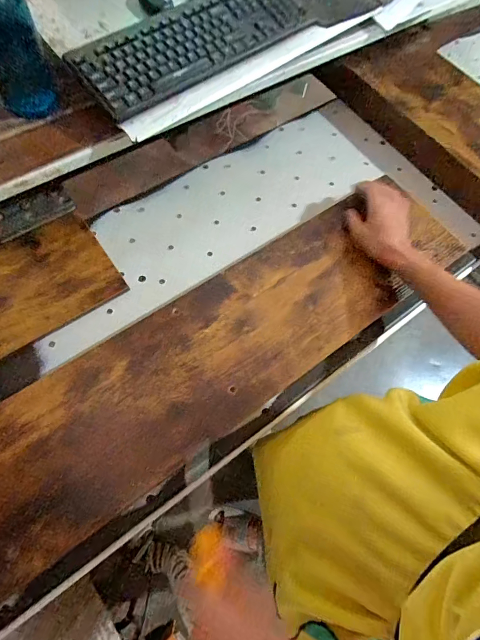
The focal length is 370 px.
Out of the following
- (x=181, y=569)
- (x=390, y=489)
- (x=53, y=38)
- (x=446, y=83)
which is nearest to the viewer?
(x=390, y=489)

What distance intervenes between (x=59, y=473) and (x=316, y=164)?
2.339 feet

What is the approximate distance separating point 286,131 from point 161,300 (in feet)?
1.51

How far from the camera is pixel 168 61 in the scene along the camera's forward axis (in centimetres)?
56.3

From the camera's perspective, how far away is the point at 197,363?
0.56 metres

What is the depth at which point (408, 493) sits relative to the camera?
324 millimetres

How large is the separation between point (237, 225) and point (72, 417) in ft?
1.40

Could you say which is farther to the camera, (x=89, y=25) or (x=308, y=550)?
(x=89, y=25)

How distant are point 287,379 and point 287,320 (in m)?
0.10

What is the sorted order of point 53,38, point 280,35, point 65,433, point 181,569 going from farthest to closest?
point 181,569
point 280,35
point 53,38
point 65,433

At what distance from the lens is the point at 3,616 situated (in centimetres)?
44.1

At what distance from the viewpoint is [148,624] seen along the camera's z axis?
3.734 feet

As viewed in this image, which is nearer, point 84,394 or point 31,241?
point 84,394

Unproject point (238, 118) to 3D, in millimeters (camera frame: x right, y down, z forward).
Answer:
(-9, -953, 1733)

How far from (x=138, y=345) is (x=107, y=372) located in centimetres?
5.9

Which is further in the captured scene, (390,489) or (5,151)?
(5,151)

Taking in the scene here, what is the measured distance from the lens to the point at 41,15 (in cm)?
54.8

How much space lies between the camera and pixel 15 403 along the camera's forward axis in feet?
1.67

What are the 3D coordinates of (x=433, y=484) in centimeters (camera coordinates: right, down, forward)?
(15.3, 13.0, 30.2)

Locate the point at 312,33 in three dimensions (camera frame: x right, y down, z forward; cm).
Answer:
(13.3, -52.7, 67.7)

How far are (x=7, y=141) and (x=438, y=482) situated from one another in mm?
679

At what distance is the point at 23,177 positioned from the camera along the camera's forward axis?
21.17 inches

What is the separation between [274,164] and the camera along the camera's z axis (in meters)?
0.75
